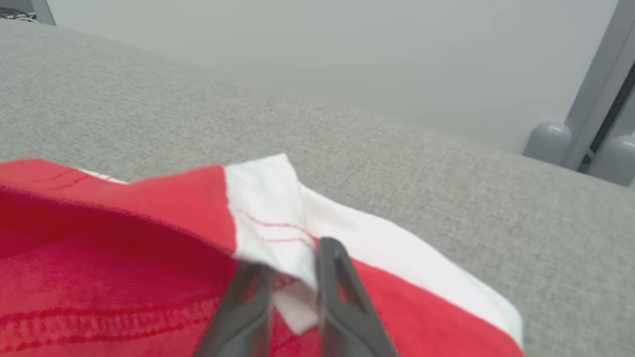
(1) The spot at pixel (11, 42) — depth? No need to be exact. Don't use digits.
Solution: Thirteen inches
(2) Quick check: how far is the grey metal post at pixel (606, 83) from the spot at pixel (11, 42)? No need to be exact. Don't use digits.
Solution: Twenty-one inches
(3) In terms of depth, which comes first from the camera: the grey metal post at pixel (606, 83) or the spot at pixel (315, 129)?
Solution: The spot at pixel (315, 129)
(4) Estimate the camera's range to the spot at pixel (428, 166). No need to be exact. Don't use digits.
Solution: Eight inches
